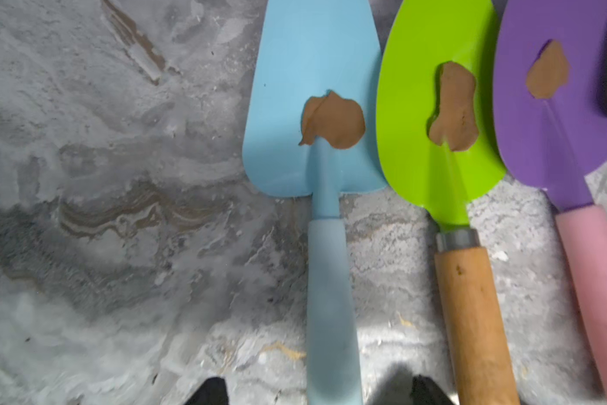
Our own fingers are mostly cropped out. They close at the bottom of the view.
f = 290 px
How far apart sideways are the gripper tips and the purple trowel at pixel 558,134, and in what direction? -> Right 11.0 centimetres.
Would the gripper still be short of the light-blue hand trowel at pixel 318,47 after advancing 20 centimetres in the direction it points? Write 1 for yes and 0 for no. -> 0
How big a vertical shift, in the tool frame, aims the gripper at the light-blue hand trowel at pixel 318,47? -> Up 9.8 centimetres.
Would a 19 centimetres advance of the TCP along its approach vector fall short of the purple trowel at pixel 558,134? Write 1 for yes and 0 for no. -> 0
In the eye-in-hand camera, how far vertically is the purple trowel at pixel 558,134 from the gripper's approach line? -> Up 6.5 centimetres.
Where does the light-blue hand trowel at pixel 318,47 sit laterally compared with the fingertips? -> Left 0.2 centimetres.
